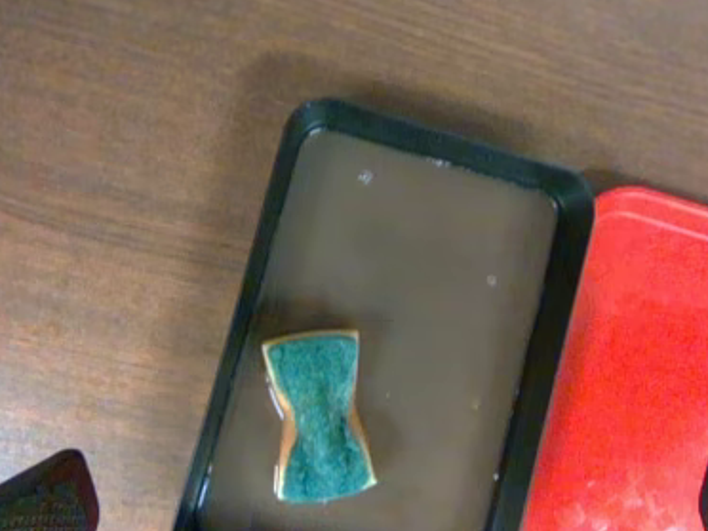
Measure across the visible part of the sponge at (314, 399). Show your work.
True span ≈ 9.2 cm
Edge pixels: (306, 334), (327, 499)
Span in the image = √((327 - 306)² + (499 - 334)²) = 166 px
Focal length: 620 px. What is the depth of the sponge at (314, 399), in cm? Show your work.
Distance = focal length · true span / span in the image = 620 · 9.2 / 166 = 34.4 cm
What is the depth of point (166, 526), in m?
0.358
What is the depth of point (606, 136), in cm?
41.8
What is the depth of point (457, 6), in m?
0.408
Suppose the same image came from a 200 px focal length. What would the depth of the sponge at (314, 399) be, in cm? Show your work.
Distance = focal length · true span / span in the image = 200 · 9.2 / 166 = 11.1 cm
